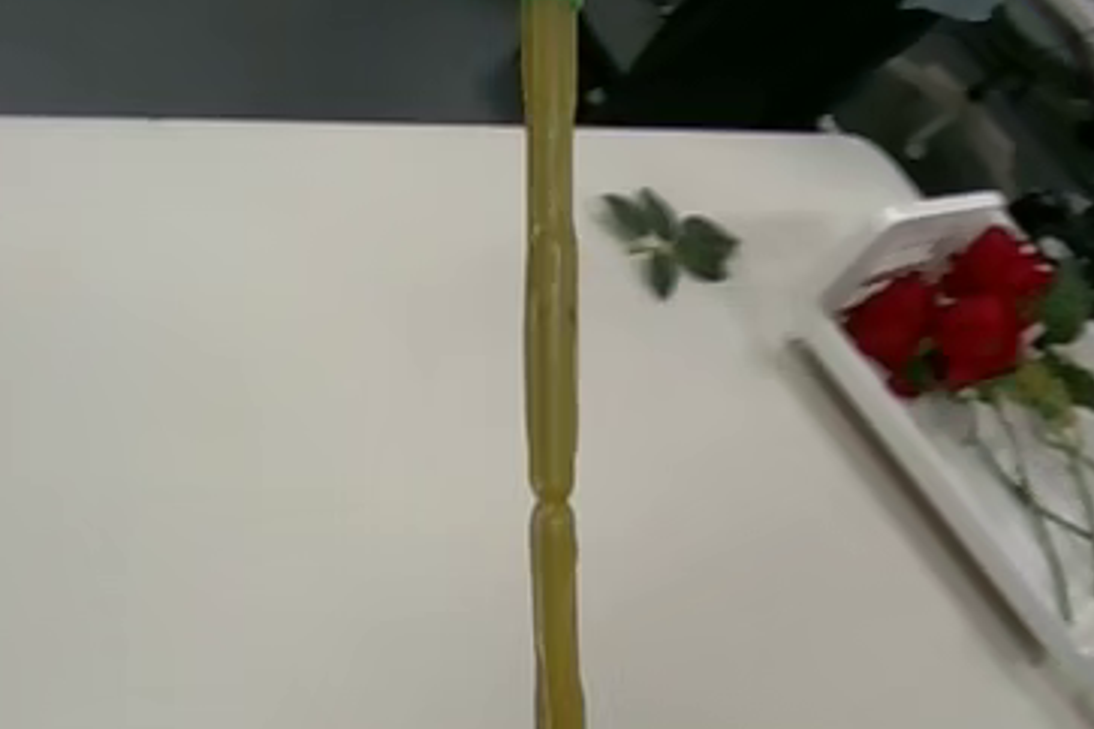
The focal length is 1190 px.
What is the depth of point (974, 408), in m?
1.009
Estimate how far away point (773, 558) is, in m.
0.743
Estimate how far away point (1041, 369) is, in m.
0.934
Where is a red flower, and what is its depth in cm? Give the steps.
Pixel: (971, 338)
Endpoints: (968, 295), (992, 379)
Size in the image = √((992 − 968)² + (379 − 295)²) = 87 px
True size ≈ 6.8 cm
Depth = focal length × true size ÷ size in the image = 1190 × 6.8 ÷ 87 = 93.0 cm
